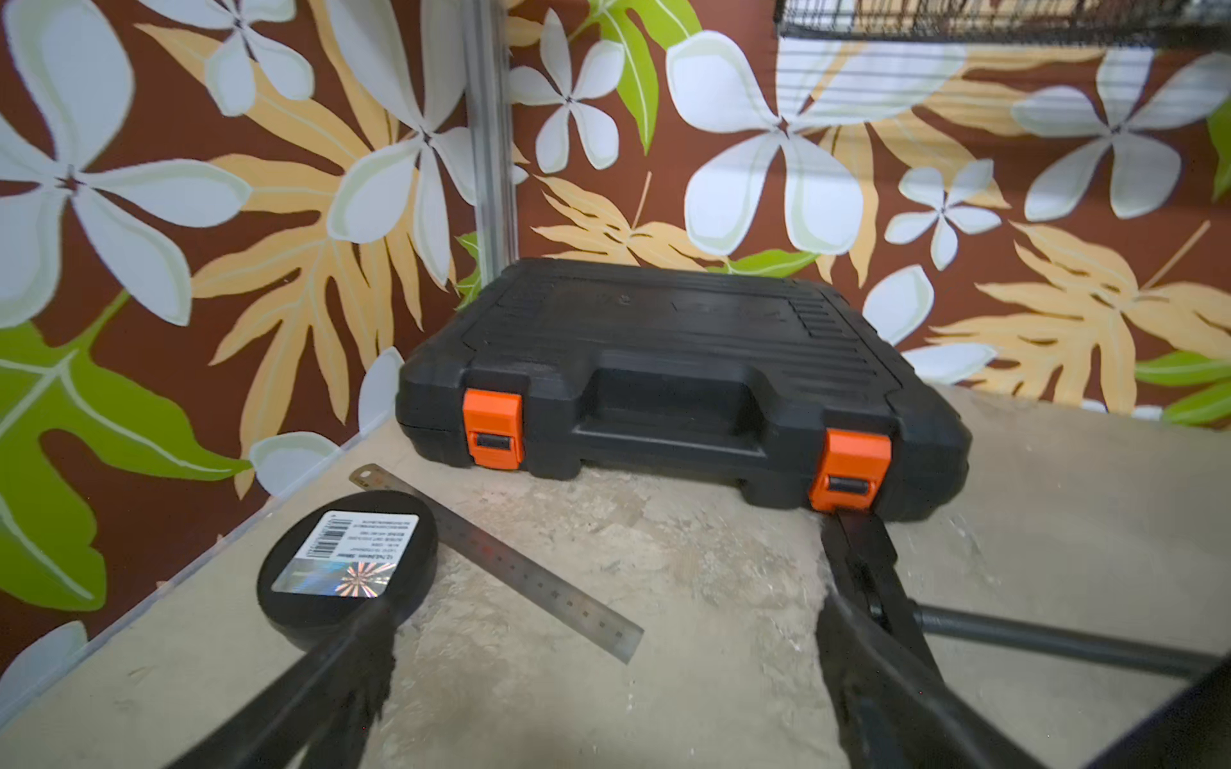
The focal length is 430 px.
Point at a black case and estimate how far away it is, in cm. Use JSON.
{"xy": [665, 373], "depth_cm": 29.2}
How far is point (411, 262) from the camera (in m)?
0.433
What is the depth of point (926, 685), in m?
0.068
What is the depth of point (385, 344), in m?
0.416
